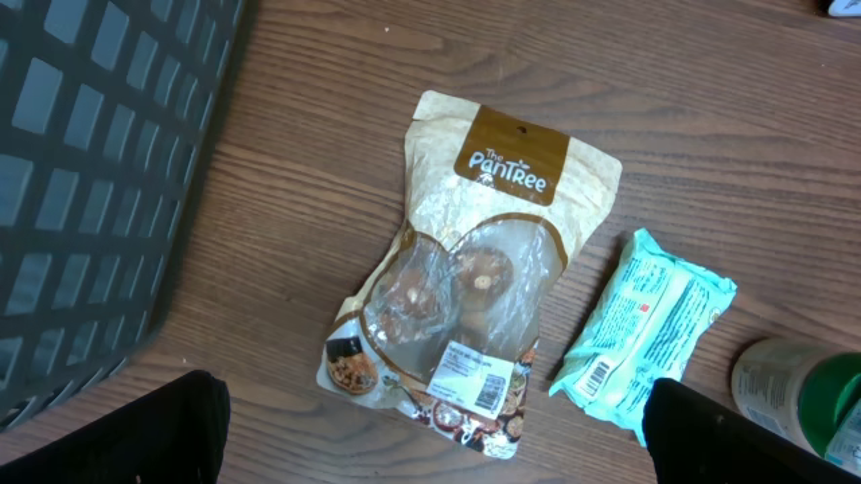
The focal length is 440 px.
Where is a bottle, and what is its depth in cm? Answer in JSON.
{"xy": [797, 378], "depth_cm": 25.6}
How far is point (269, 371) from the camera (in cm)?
31.5
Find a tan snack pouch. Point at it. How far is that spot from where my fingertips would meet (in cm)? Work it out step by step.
Where the fingertips would meet: pixel (427, 397), depth ≈ 9.5 cm
Tan snack pouch: pixel (432, 342), depth ≈ 28.4 cm
Ahead = object depth − fingertip depth = 28.4 − 9.5 = 18.9 cm
Right of the fingertips ≈ 0.1 cm
Down from the fingertips ≈ 3.0 cm
Straight-line distance = √(ahead² + right² + down²) = √(18.9² + 0.1² + 3.0²) = 19.1 cm
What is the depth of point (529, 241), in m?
0.286
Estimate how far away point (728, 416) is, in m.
0.074
